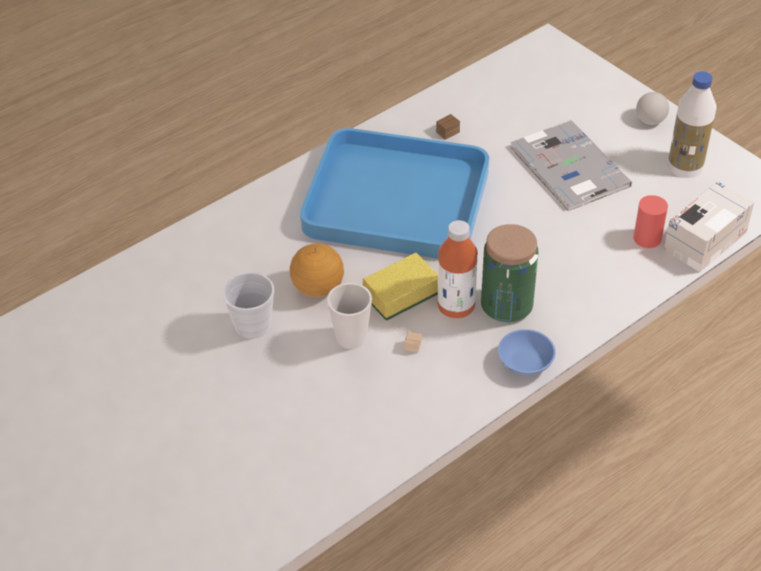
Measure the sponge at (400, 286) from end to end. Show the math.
True span ≈ 10.7 cm
Endpoints: (371, 301), (433, 270)
Span in the image = √((433 - 371)² + (301 - 270)²) = 69 px
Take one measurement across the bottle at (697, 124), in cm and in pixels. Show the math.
True span ≈ 5.8 cm
Endpoints: (675, 120), (711, 128)
Span in the image = √((711 - 675)² + (128 - 120)²) = 37 px
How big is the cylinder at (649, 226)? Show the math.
True span ≈ 8.5 cm
Endpoints: (646, 247), (654, 195)
Span in the image = √((654 - 646)² + (247 - 195)²) = 53 px
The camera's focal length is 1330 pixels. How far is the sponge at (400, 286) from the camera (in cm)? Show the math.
Depth = focal length · true span / span in the image = 1330 · 10.7 / 69 = 206.2 cm
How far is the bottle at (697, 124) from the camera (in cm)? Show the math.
Depth = focal length · true span / span in the image = 1330 · 5.8 / 37 = 208.5 cm
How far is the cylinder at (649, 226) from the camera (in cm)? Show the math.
Depth = focal length · true span / span in the image = 1330 · 8.5 / 53 = 213.3 cm
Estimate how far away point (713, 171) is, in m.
2.249
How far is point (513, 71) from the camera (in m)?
2.447
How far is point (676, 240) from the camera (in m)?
2.087
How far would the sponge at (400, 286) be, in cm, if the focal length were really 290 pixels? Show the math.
Depth = focal length · true span / span in the image = 290 · 10.7 / 69 = 45.0 cm
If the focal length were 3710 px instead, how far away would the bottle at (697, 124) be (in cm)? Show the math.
Depth = focal length · true span / span in the image = 3710 · 5.8 / 37 = 581.6 cm
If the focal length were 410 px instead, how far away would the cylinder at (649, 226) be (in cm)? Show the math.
Depth = focal length · true span / span in the image = 410 · 8.5 / 53 = 65.8 cm
